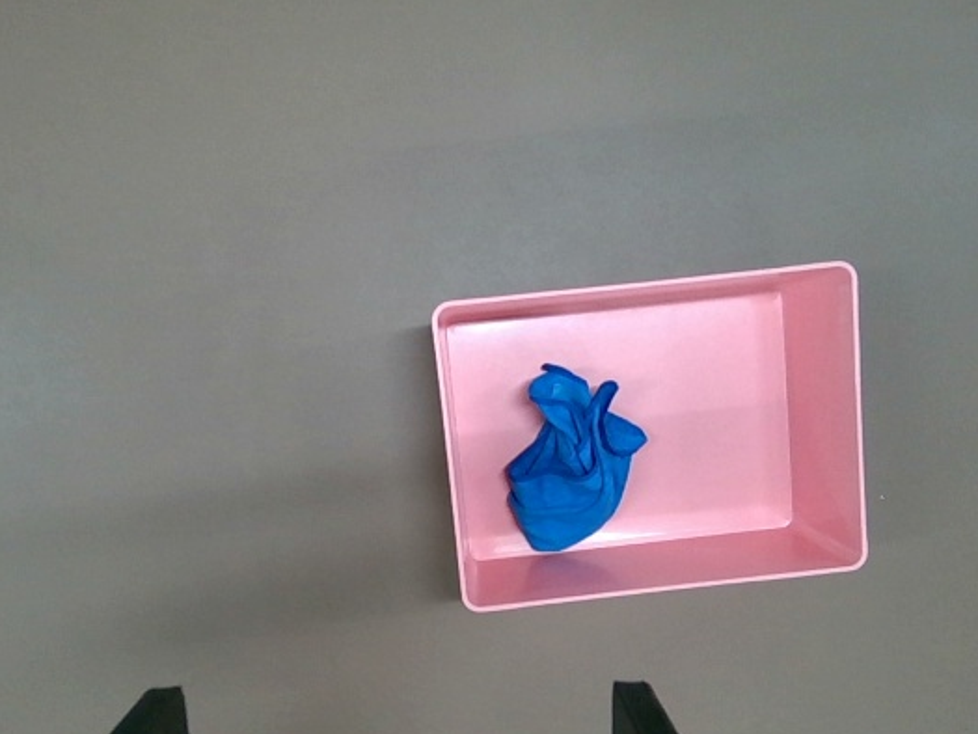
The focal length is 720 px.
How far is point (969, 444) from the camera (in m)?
0.65
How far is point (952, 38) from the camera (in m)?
0.61
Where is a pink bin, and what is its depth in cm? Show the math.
Location: (734, 367)
Endpoints: (447, 458), (859, 416)
Apparent size = sqrt((859 - 447)^2 + (458 - 416)^2) = 414 px
Actual size: about 33.7 cm
Distance from the camera = focal length * actual size / apparent size = 720 * 33.7 / 414 = 58.6 cm
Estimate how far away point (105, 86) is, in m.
0.61
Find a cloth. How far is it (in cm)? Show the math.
Location: (569, 477)
Endpoints: (549, 551), (593, 395)
Apparent size = sqrt((593 - 549)^2 + (551 - 395)^2) = 162 px
Actual size: about 14.9 cm
Distance from the camera = focal length * actual size / apparent size = 720 * 14.9 / 162 = 66.2 cm
